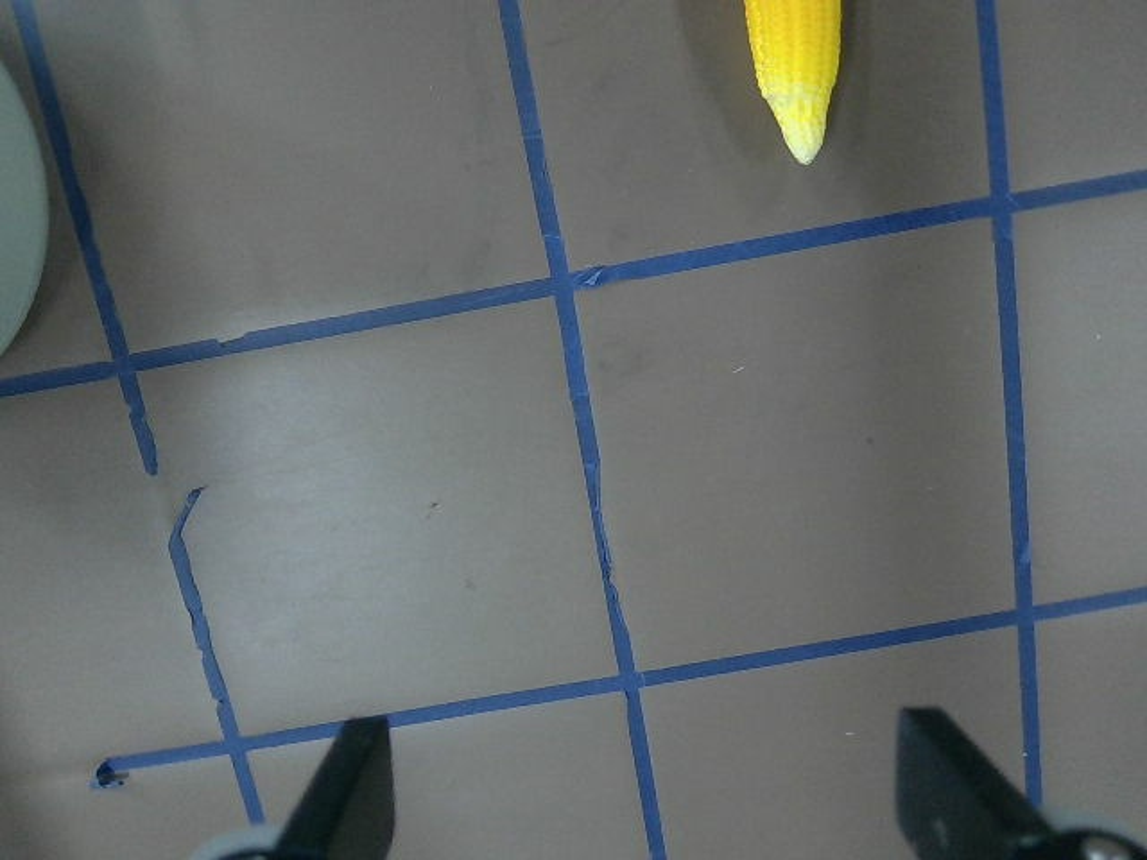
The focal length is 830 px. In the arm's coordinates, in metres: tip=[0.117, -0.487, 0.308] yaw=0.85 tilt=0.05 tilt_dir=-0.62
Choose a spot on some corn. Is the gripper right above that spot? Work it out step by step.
Corn: pixel (793, 63)
Going straight down, the gripper lands at: (600, 451)
Gap right in the picture ≈ 0.092 m
Gap up in the picture ≈ 0.189 m
Picture right, in the arm's axes = (cos(yaw), sin(yaw)) = (cos(0.85), sin(0.85)) = (0.660, 0.751)
Picture up, in the arm's axes = (-sin(yaw), cos(yaw)) = (-0.751, 0.660)
Move = gap right * picture right + gap up * picture up = 0.092 * (0.660, 0.751) + 0.189 * (-0.751, 0.660) = (-0.081, 0.194) m
Goal = tip + move = (0.117, -0.487) + (-0.081, 0.194) = (0.036, -0.293) m
Distance to move = sqrt((-0.081)^2 + 0.194^2) = 0.210 m
Lined up (within 0.02 m)? 0.210 >= 0.02, so no
